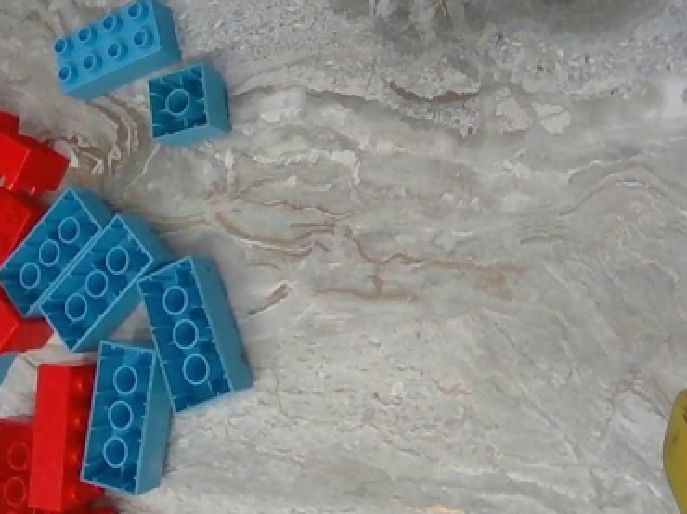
Q: Would a person facing the camera need to reach to their left to get the light blue brick near (x=195, y=333)?
(A) no
(B) yes
A: (A)
Q: Would a small pan to the left move the light blue brick near (x=195, y=333) closer to the edge of the picture?
(A) no
(B) yes
A: (A)
